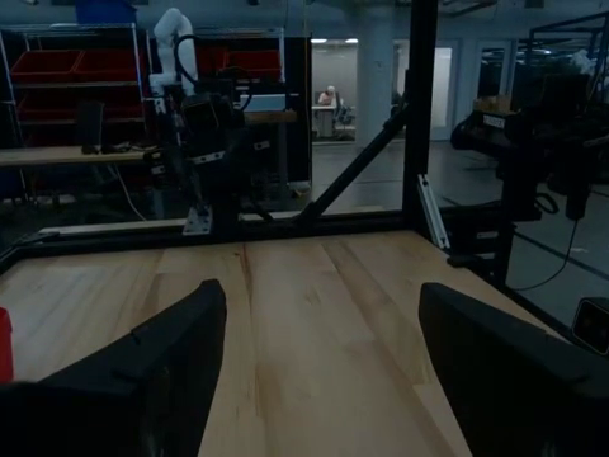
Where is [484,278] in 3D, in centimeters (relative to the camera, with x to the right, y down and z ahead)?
(26.0, 7.3, 60.0)

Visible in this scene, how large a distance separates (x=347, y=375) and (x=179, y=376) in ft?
1.149

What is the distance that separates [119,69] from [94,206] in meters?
1.337

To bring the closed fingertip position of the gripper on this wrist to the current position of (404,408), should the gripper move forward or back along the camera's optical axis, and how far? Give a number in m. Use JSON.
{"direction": "forward", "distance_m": 0.244}

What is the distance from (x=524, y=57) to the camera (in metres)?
4.318

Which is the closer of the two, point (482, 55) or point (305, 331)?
point (305, 331)

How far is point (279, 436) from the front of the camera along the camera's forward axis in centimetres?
32.5

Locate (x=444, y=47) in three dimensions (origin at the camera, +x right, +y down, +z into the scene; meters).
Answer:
(1.469, -1.897, 4.340)

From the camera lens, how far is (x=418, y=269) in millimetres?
632

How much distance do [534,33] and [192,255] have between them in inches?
188.14

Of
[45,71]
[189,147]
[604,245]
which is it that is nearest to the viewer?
[189,147]

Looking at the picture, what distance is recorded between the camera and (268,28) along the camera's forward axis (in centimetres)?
403.4

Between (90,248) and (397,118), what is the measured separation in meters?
0.609

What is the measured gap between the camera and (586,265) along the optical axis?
8.241 ft

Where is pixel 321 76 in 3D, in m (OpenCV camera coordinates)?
(0.186, -1.670, 4.540)

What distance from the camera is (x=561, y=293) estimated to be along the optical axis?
7.304 feet

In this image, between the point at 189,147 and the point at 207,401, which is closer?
the point at 207,401

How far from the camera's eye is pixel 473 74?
4.406 metres

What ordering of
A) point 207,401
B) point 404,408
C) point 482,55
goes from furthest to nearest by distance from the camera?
point 482,55
point 404,408
point 207,401

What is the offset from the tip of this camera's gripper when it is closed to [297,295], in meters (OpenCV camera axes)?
(-0.017, 0.070, 0.448)

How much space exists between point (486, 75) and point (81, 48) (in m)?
4.077

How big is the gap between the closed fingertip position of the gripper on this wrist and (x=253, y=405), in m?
0.288

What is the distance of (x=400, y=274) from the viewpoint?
61.7cm

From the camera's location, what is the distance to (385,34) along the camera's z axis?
14.791ft

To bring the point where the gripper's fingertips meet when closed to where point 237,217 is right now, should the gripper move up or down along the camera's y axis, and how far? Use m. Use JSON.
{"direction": "up", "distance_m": 0.040}

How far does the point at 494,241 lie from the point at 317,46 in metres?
4.126

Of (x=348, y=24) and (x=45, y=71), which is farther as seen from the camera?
(x=348, y=24)
